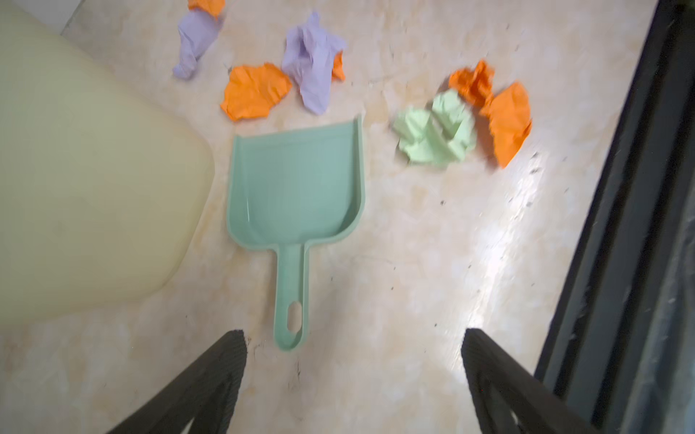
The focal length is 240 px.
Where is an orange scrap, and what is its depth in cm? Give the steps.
Pixel: (259, 85)
Endpoints: (224, 95), (291, 86)
Apparent span = √((291 - 224)² + (95 - 86)²) = 68 px
Physical span ≈ 8.2 cm
Depth = focal length · physical span / apparent span = 240 · 8.2 / 68 = 28.9 cm
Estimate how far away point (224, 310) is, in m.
0.253
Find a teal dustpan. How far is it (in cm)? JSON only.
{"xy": [295, 205], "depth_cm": 26.0}
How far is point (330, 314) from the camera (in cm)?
23.6
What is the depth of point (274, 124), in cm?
28.1
